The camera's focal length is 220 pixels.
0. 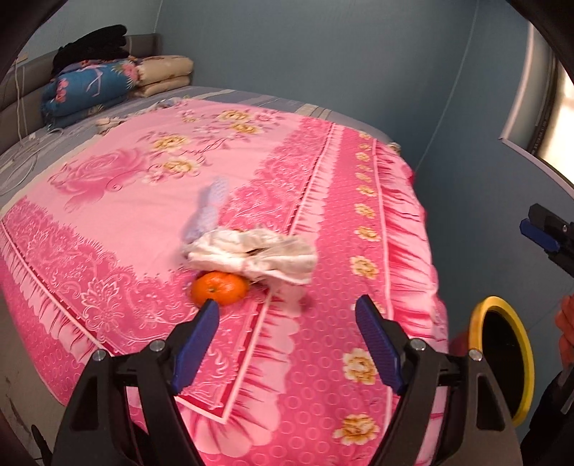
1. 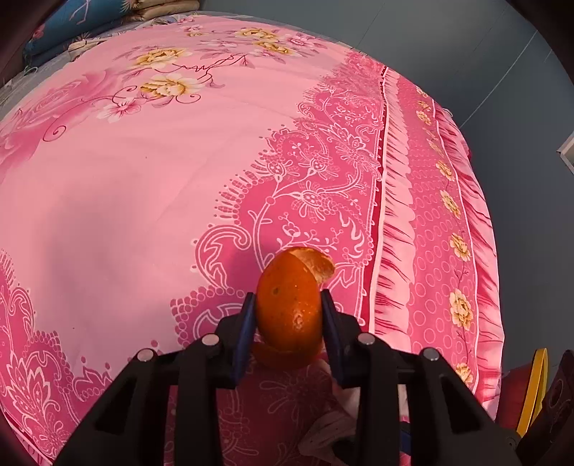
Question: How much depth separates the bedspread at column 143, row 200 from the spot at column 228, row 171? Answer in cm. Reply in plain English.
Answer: Something like 3.5 cm.

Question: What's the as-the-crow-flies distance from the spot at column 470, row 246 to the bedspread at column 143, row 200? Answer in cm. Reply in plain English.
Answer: It comes to 39.8 cm.

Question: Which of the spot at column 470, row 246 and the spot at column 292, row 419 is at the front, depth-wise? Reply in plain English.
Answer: The closer one is the spot at column 292, row 419.

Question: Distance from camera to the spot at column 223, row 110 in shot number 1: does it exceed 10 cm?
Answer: Yep

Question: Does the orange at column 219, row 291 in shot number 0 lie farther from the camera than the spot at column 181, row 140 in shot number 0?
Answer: Nope

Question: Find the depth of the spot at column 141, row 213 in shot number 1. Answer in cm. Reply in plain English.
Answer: It's about 13.2 cm away.

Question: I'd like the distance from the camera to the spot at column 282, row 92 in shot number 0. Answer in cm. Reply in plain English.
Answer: That's 143.2 cm.

